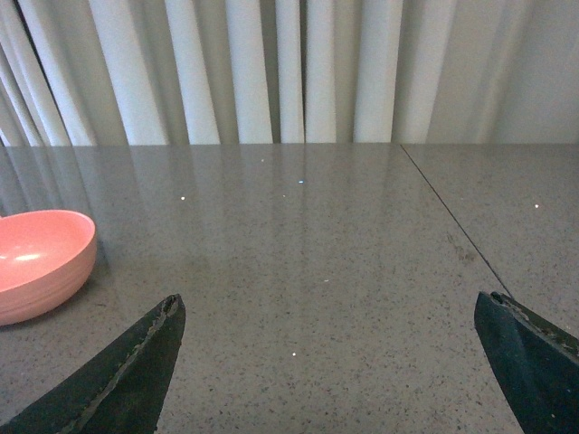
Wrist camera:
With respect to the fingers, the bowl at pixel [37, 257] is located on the left.
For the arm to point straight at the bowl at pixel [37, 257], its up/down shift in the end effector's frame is 15.4 cm down.
